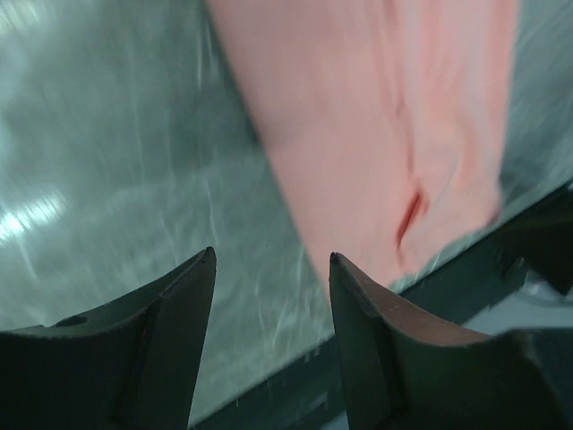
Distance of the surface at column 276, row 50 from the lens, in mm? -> Relative to the camera, the surface at column 276, row 50 sits at a depth of 204 mm.
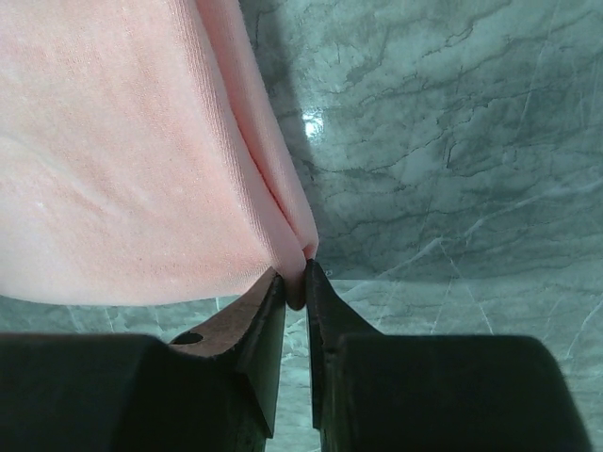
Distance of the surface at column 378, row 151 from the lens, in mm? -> Relative to the camera, the surface at column 378, row 151 sits at a depth of 113 mm.
